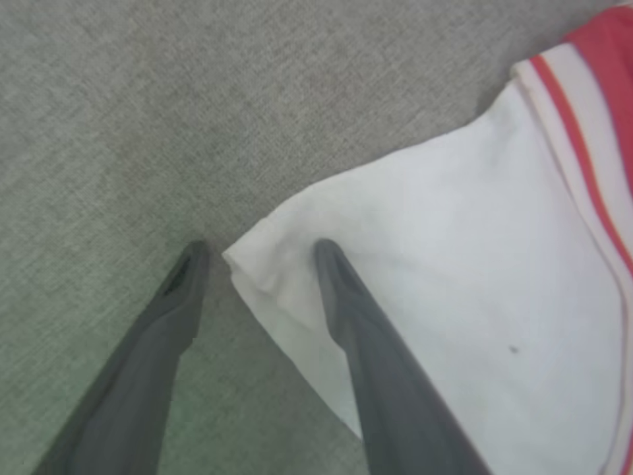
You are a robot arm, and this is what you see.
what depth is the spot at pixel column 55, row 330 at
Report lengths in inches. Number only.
3.3
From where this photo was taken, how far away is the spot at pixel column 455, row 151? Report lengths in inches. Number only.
4.2
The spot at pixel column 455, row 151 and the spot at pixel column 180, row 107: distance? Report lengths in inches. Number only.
3.4
